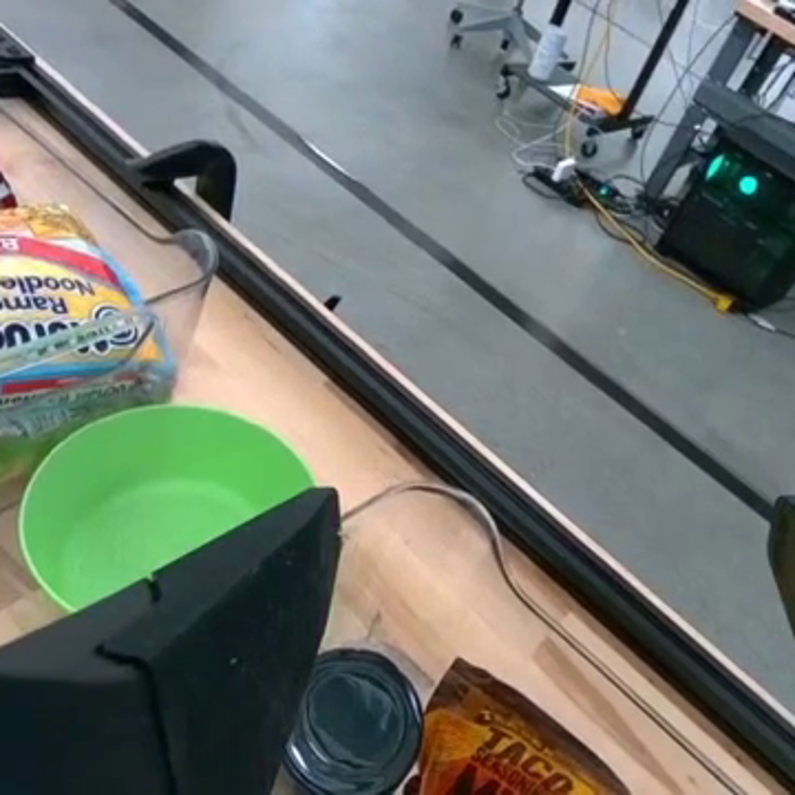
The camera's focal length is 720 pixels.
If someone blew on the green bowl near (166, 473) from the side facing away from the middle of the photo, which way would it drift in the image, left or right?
right

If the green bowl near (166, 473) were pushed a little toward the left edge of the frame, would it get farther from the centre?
yes

